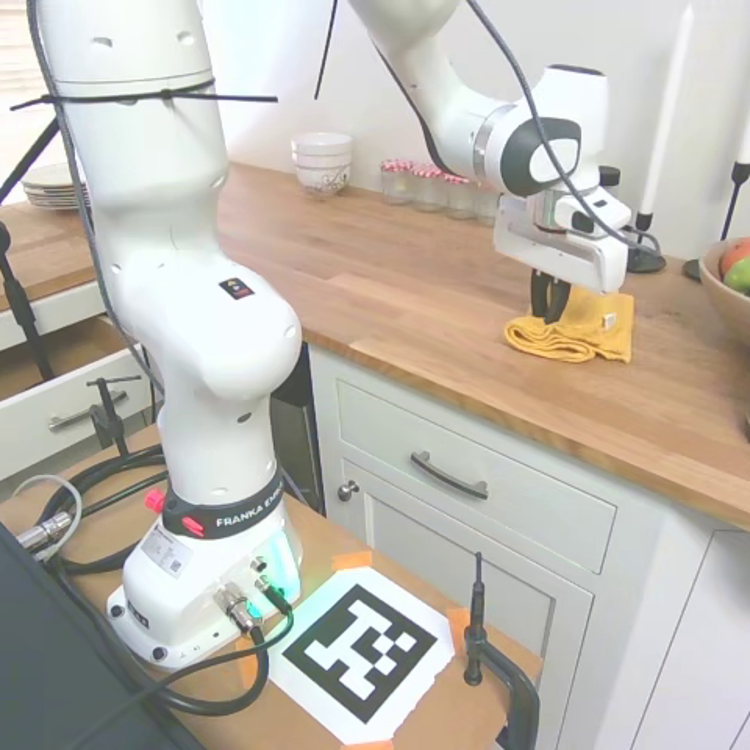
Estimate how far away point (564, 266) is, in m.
0.799
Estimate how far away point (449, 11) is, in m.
0.532
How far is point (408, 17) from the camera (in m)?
0.520
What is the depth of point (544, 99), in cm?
66.5
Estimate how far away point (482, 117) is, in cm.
68.4
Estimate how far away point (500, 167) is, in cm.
66.3
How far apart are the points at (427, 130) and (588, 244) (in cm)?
24.0
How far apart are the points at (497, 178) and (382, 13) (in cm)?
22.0
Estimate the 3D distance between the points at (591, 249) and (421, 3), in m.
0.367
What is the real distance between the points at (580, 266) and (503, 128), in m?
0.213
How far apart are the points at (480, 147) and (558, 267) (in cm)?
20.9
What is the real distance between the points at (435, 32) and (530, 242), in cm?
34.3
